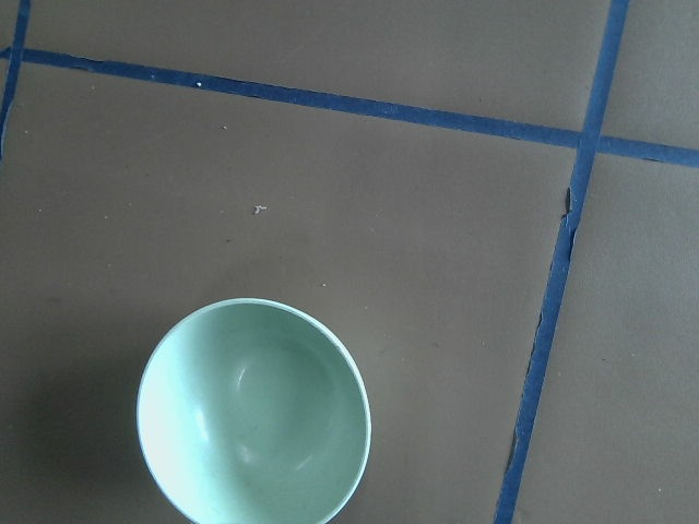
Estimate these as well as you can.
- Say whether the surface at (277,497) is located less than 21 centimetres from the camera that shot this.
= No
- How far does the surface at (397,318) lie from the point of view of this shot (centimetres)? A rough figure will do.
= 32
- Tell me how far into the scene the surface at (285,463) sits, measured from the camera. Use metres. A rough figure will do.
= 0.31
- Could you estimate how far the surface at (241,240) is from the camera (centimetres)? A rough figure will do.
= 33
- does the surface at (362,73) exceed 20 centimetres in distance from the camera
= Yes
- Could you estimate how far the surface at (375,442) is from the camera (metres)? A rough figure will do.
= 0.32
